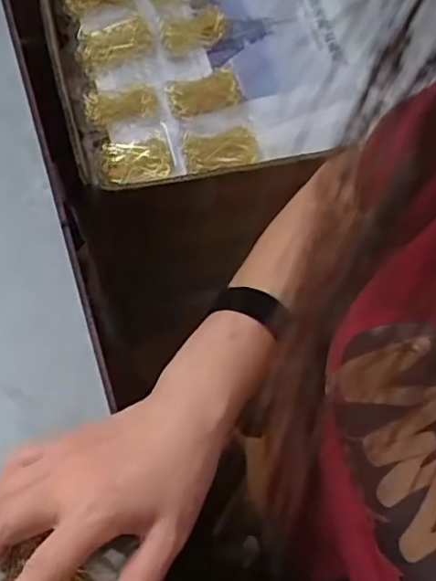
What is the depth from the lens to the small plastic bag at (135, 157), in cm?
58.4
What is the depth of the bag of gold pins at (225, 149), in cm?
59.0
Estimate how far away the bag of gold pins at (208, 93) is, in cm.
60.9
